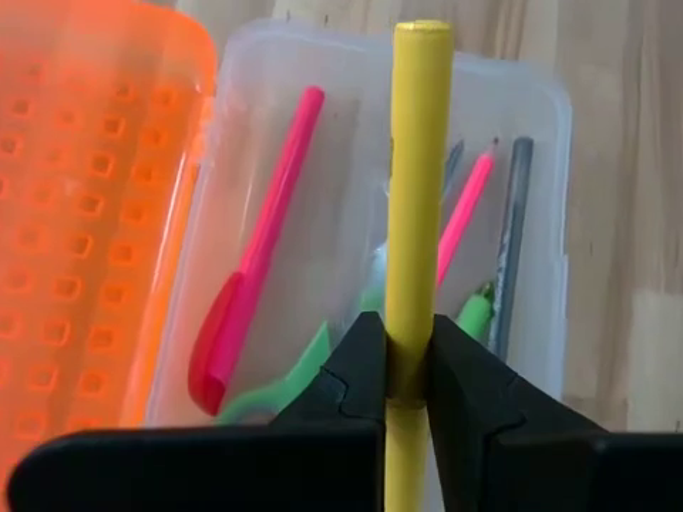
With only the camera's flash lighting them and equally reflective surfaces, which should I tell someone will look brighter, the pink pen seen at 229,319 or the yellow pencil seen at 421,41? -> the yellow pencil
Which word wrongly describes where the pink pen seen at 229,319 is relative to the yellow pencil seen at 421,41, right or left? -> right
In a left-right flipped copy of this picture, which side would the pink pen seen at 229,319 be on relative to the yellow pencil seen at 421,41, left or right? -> right
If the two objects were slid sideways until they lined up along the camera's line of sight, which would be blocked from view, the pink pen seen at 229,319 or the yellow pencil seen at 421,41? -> the pink pen
